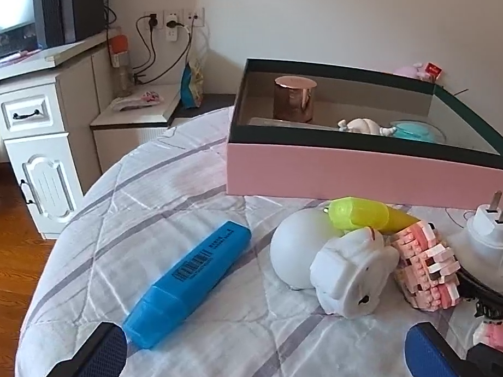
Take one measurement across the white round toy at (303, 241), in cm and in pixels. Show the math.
True size ≈ 4.5 cm
Opposite edges: (282, 279), (321, 210)
Apparent size = sqrt((321 - 282)^2 + (279 - 210)^2) = 79 px
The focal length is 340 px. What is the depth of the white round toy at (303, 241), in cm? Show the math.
Depth = focal length * true size / apparent size = 340 * 4.5 / 79 = 19.4 cm
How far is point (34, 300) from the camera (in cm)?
17.9
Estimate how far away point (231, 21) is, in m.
1.193
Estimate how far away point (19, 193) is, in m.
1.451
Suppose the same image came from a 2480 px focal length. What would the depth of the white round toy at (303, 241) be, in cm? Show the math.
Depth = focal length * true size / apparent size = 2480 * 4.5 / 79 = 141.3 cm
